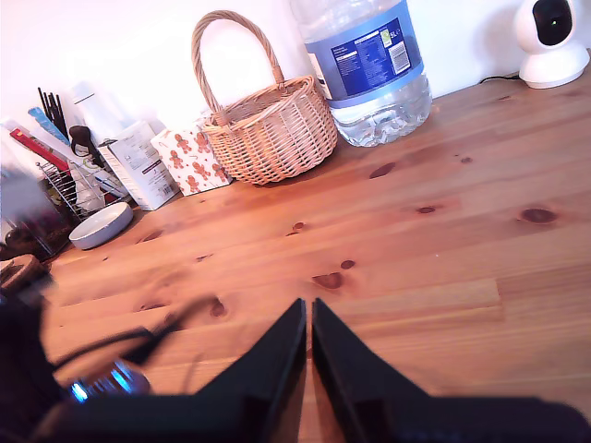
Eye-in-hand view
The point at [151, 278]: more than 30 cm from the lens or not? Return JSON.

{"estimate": true}

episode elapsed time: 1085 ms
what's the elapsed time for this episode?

The elapsed time is 1085 ms.

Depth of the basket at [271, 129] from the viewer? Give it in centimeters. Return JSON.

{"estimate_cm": 61.7}

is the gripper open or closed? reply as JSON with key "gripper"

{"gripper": "closed"}

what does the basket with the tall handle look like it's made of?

It looks like woven wicker.

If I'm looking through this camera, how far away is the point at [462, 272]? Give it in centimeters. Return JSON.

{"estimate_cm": 35.2}

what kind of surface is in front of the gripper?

It's a flat brown surface with visible knots, like a tabletop or counter.

